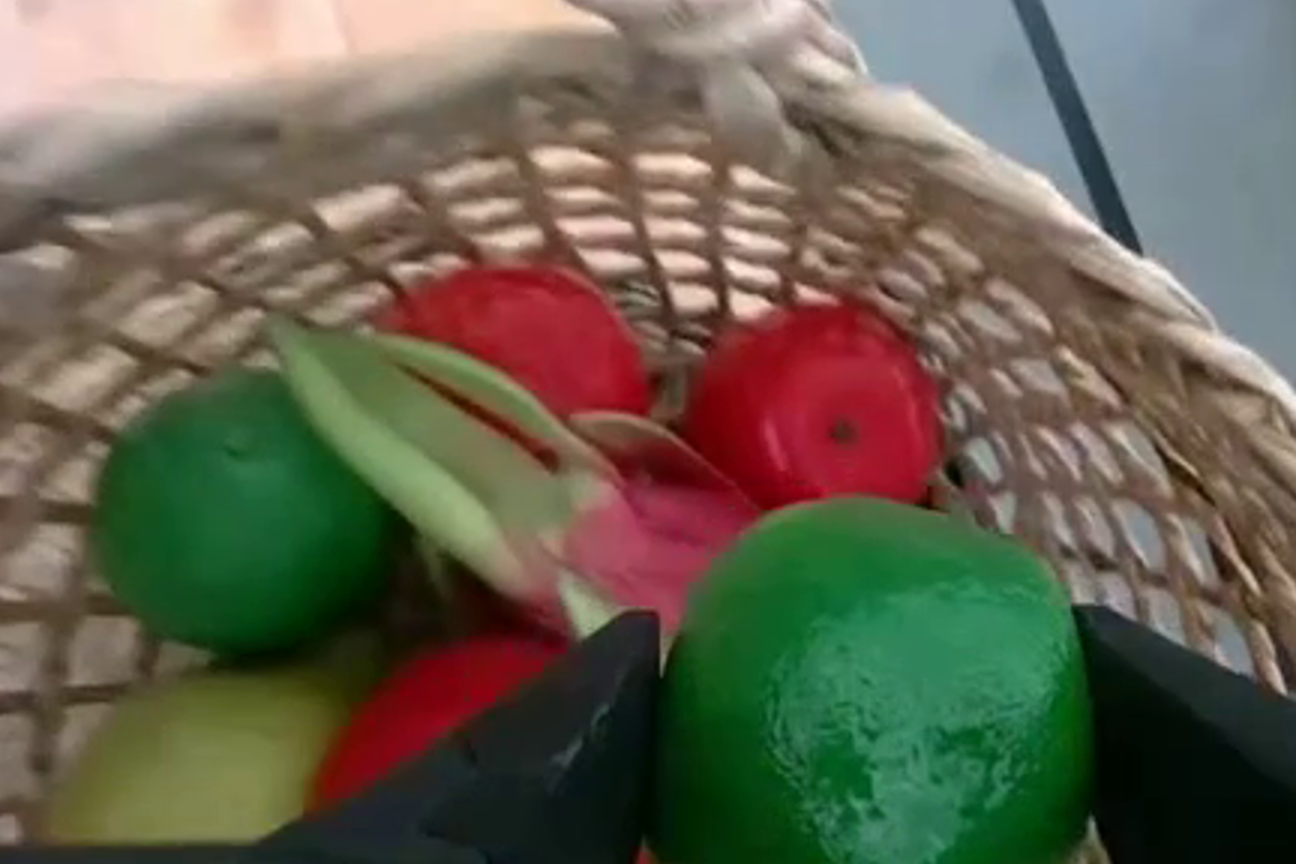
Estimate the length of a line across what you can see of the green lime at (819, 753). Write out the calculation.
True span ≈ 3.9 cm
Opposite edges: (659, 738), (1089, 780)
Span in pixels = √((1089 − 659)² + (780 − 738)²) = 432 px
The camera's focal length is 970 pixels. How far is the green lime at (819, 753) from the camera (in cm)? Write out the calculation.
Depth = focal length × true span ÷ span in pixels = 970 × 3.9 ÷ 432 = 8.8 cm
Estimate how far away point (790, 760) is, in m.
0.082
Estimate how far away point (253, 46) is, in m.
0.328
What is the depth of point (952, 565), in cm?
9.3
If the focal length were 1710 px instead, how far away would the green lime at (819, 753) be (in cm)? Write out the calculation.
Depth = focal length × true span ÷ span in pixels = 1710 × 3.9 ÷ 432 = 15.4 cm
